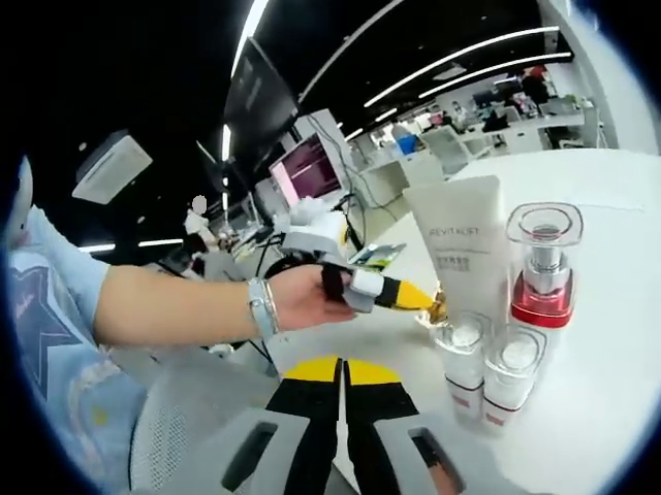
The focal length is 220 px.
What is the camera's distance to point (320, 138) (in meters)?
0.641

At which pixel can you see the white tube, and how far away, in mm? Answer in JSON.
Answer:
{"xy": [465, 253], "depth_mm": 106}

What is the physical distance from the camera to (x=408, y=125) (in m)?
4.298

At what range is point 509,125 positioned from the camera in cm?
154.7

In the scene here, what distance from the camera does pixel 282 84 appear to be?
429 millimetres

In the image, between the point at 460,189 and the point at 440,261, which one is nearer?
the point at 460,189

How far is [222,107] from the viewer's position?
6.663ft

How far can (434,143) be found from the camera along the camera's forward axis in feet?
5.646

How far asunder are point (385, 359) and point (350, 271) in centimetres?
12.5

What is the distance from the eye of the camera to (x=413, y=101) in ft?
13.386

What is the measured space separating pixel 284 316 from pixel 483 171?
86.0cm

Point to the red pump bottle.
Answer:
[542,270]

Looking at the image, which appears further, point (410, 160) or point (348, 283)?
point (410, 160)

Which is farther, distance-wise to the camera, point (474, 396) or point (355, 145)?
point (355, 145)

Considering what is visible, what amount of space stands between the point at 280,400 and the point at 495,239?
0.378 feet

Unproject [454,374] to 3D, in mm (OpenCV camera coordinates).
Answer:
(64, 67, 102)

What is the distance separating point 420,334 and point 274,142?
739 millimetres

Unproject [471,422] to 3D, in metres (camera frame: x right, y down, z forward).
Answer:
(0.112, 0.145, 0.127)

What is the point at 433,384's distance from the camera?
0.610ft
